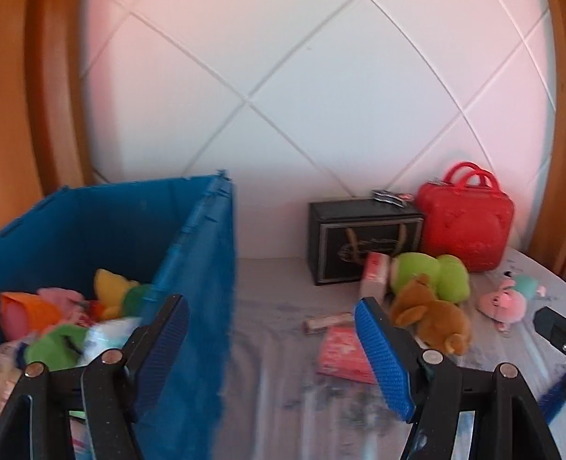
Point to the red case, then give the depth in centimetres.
463,218, 60 centimeters
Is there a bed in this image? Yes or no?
no
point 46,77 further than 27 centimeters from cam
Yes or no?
yes
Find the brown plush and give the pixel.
433,319
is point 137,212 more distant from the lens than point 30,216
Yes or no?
yes
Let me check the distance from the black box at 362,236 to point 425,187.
It comes to 22 centimeters.
